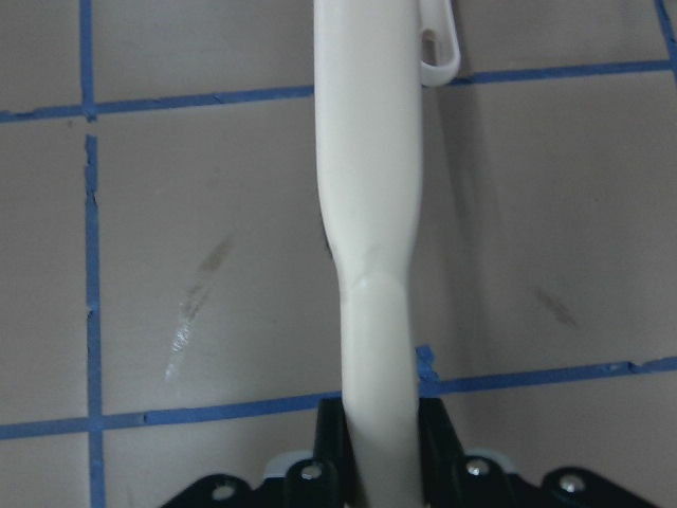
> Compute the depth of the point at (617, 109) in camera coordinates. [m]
Around 0.401 meters
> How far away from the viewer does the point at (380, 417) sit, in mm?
Around 150 millimeters
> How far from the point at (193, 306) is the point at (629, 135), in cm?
Around 37.2 centimeters
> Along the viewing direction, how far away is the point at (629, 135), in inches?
Around 15.6 inches
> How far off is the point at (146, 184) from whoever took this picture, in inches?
Around 15.1 inches
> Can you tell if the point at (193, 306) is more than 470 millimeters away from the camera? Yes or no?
No
